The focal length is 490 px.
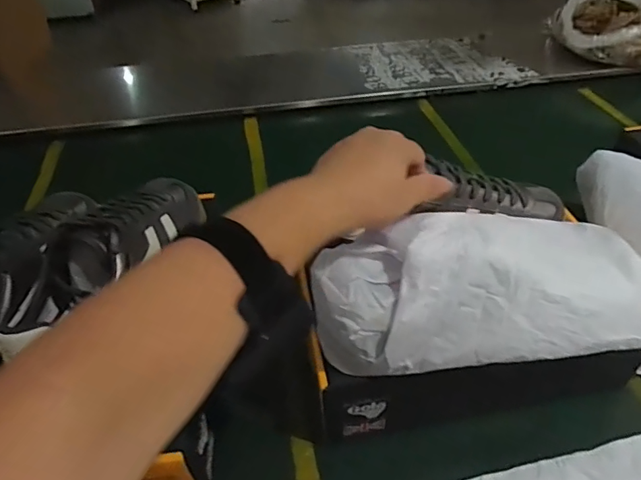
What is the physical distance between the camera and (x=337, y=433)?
45.9cm

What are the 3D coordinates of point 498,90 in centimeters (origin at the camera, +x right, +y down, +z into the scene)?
(38.1, -32.1, 101.8)

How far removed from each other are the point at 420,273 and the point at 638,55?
1.03 m

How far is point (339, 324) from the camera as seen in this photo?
36.1cm

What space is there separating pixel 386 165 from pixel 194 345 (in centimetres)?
16.9

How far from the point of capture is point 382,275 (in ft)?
1.20

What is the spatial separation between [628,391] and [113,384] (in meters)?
0.51

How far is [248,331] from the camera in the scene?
27.3 centimetres

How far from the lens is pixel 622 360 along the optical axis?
49.1 centimetres

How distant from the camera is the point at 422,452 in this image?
480mm

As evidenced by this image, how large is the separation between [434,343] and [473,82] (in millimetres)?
807

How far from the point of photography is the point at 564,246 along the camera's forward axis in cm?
40.0

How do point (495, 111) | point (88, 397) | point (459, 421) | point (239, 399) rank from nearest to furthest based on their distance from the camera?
1. point (88, 397)
2. point (459, 421)
3. point (239, 399)
4. point (495, 111)

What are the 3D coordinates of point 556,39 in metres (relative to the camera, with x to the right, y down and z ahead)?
(0.579, -0.490, 1.155)

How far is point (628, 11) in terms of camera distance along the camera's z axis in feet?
3.66

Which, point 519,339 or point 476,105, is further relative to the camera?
point 476,105

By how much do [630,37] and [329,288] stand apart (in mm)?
1064

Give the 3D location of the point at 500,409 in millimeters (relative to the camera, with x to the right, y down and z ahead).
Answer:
(181, 169, 494)

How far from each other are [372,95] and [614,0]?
687 millimetres

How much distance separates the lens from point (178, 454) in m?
0.36

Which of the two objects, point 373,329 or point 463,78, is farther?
point 463,78

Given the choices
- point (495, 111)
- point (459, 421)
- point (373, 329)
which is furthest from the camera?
point (495, 111)
